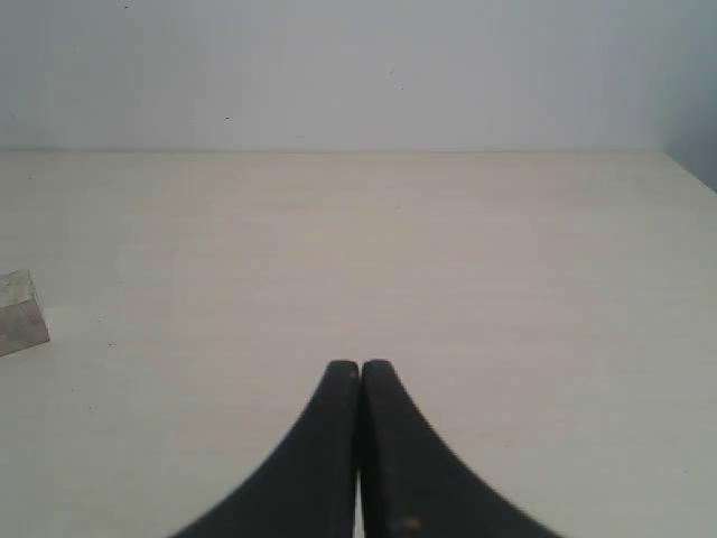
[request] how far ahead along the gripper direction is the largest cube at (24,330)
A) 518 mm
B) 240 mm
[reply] B
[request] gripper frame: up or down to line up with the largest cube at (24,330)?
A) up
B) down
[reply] B
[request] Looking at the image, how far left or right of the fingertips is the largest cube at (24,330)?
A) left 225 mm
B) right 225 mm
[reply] A
